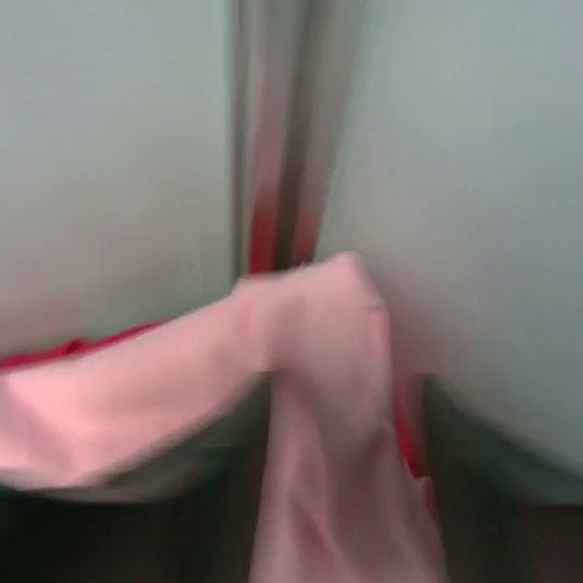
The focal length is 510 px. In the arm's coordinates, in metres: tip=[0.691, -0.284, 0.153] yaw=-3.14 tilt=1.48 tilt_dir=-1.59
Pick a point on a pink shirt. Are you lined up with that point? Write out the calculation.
Pink shirt: at (322, 394)
Going straight down, the gripper lands at: (326, 433)
Offset right in the picture ~ -0.002 m
Offset up in the picture ~ 0.012 m
Picture right, in the arm's axes = (cos(yaw), sin(yaw)) = (cos(-3.14), sin(-3.14)) = (-1.000, -0.002)
Picture up, in the arm's axes = (-sin(yaw), cos(yaw)) = (0.002, -1.000)
Move = offset right * picture right + offset up * picture up = -0.002 * (-1.000, -0.002) + 0.012 * (0.002, -1.000) = (0.002, -0.012) m
Goal = tip + move = (0.691, -0.284) + (0.002, -0.012) = (0.693, -0.296) m
Distance to move = sqrt(0.002**2 + (-0.012)**2) = 0.012 m
Lined up (within 0.02 m)? 0.012 < 0.02, so yes
